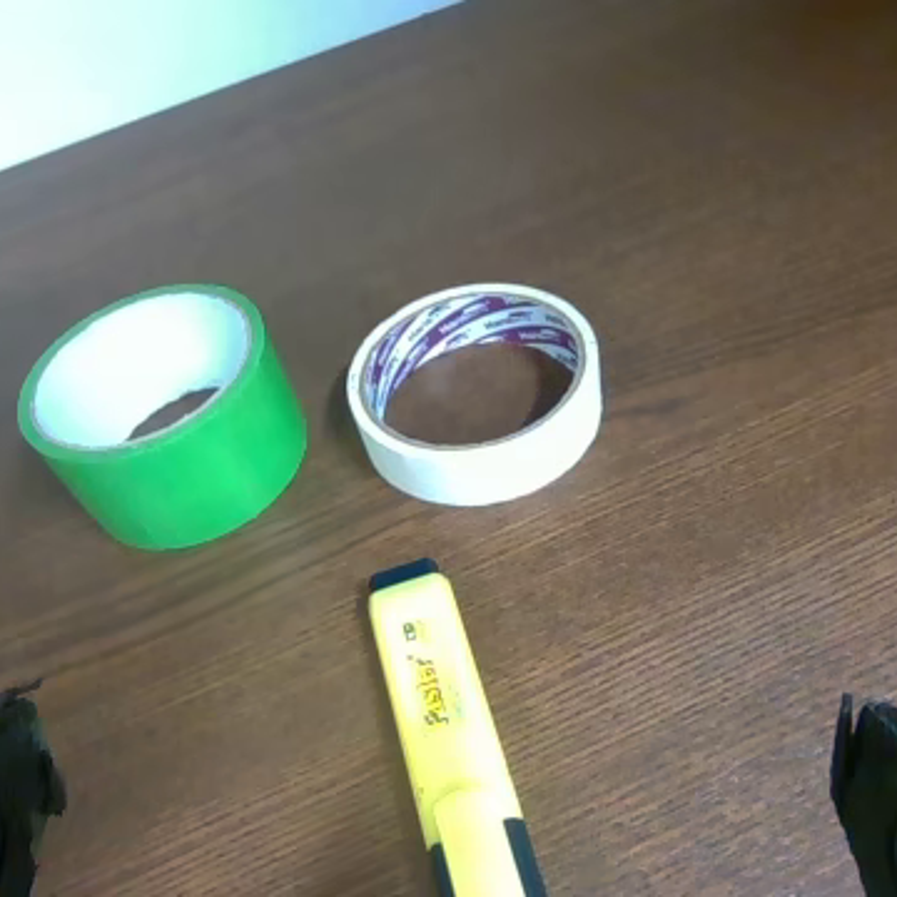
The yellow highlighter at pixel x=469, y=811 is the target. How far do I shift sideways and vertically to align?
Answer: 0.5 centimetres to the right and 9.2 centimetres down
To get my fingers lined up with the green tape roll at pixel x=170, y=487, which way and how far do I move sideways?
Answer: 9.3 centimetres to the left
left or right of the jaws: the pale tape roll at pixel x=487, y=312
Answer: right
how far is the pale tape roll at pixel x=487, y=312 in front of gripper along the direction its pointing
Answer: 24.0 centimetres
How far must the jaws travel forward to reach the level of the green tape roll at pixel x=170, y=487?
Answer: 16.4 centimetres
